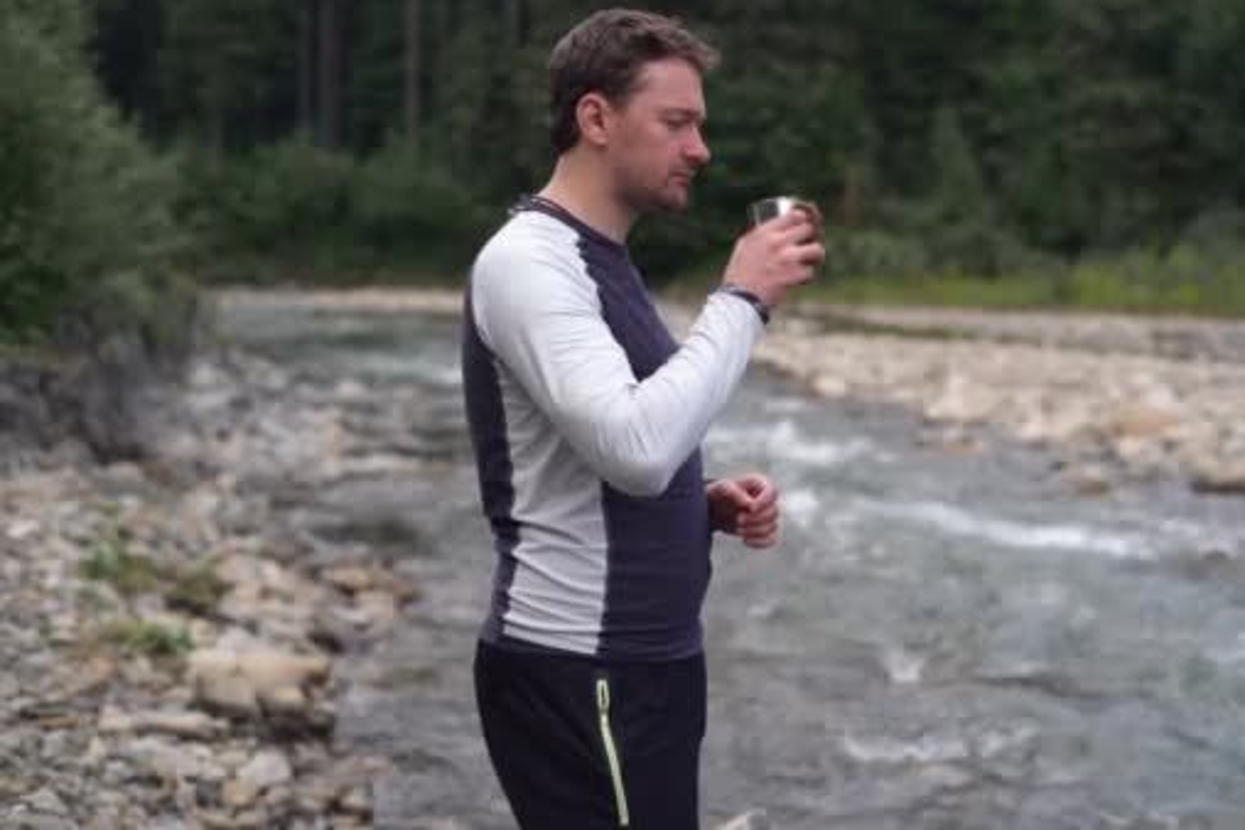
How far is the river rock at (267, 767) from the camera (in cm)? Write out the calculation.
Edge pixels: (235, 772), (292, 772)
True size ≈ 18.7 cm
Size in pixels = 292 - 235 = 57 px
Focal length ≈ 1640 px
Distance from the camera = focal length * true size / size in pixels = 1640 * 18.7 / 57 = 538.0 cm
